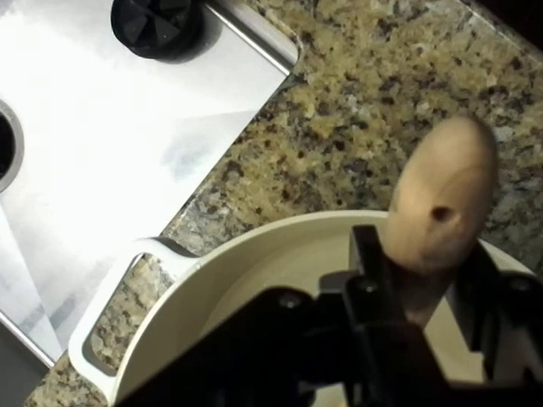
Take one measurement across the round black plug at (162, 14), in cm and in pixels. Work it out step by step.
Actual span ≈ 8.7 cm
Opposite edges: (110, 14), (202, 14)
Apparent span = 202 - 110 = 92 px
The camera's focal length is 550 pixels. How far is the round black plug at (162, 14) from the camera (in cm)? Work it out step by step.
Distance = focal length · actual span / apparent span = 550 · 8.7 / 92 = 52.0 cm
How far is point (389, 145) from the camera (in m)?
0.35
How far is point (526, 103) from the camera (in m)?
0.34
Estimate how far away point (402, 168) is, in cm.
35.1
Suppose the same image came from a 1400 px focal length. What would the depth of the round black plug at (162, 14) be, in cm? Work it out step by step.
Distance = focal length · actual span / apparent span = 1400 · 8.7 / 92 = 132.4 cm
